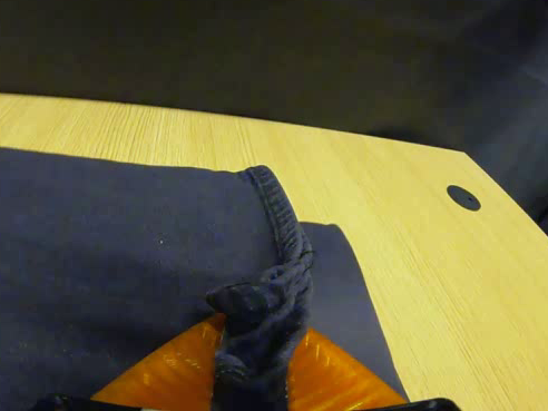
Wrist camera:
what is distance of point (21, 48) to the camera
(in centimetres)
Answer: 26.5 cm, roughly.
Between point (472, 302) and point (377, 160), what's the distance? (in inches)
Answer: I'd say 9.1 in.
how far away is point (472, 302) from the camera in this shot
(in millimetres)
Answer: About 274 mm from the camera.
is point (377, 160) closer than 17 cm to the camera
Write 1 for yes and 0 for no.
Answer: 0
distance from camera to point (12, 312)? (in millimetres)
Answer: About 132 mm from the camera.
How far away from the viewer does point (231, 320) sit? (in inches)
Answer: Approximately 5.3 in.
